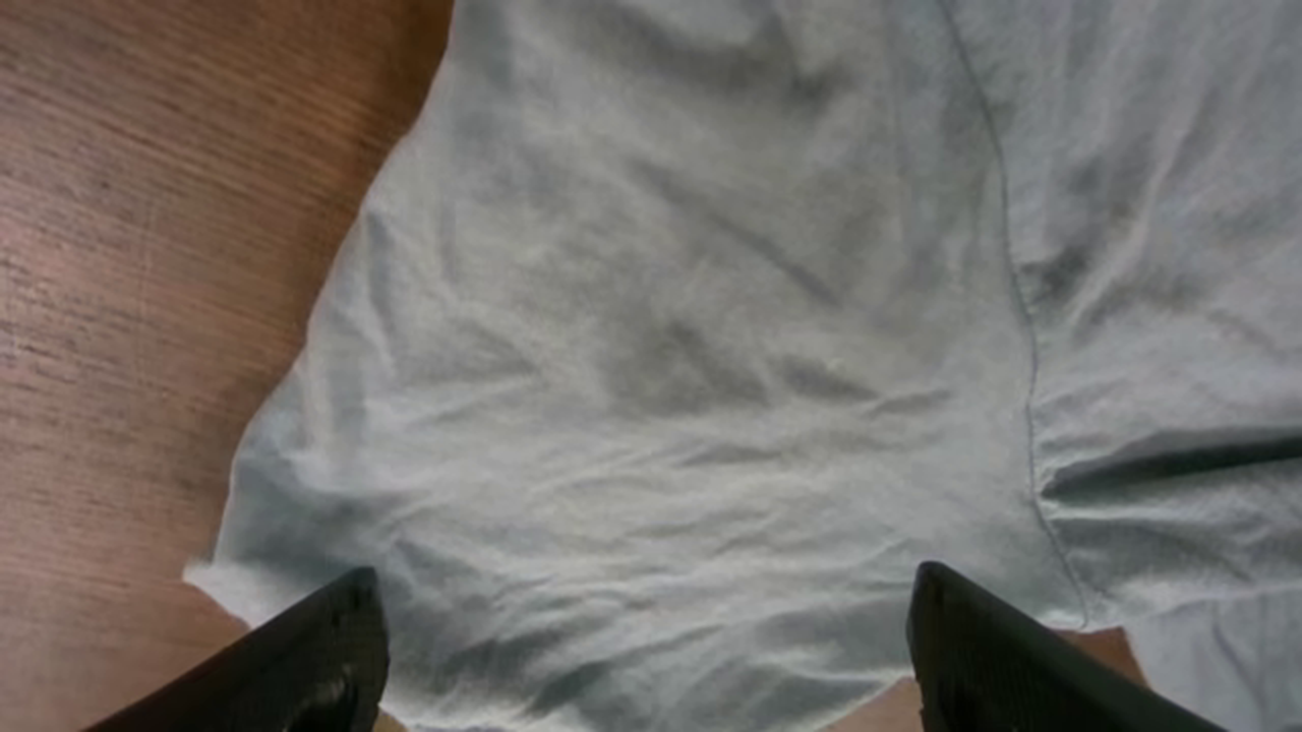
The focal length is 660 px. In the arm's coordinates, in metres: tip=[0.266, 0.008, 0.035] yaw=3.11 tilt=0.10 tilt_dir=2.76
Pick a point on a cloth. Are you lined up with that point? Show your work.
Cloth: at (806, 312)
Where the gripper would land: (627, 426)
Offset right in the image ~ 0.034 m
Offset up in the image ~ 0.025 m
Image right, in the arm's axes = (cos(yaw), sin(yaw)) = (cos(3.11), sin(3.11)) = (-1.000, 0.032)
Image up, in the arm's axes = (-sin(yaw), cos(yaw)) = (-0.032, -1.000)
Move = offset right * image right + offset up * image up = 0.034 * (-1.000, 0.032) + 0.025 * (-0.032, -1.000) = (-0.035, -0.024) m
Goal = tip + move = (0.266, 0.008) + (-0.035, -0.024) = (0.231, -0.016) m
Distance to move = sqrt((-0.035)**2 + (-0.024)**2) = 0.042 m
Lined up (within 0.02 m)? 0.042 >= 0.02, so no
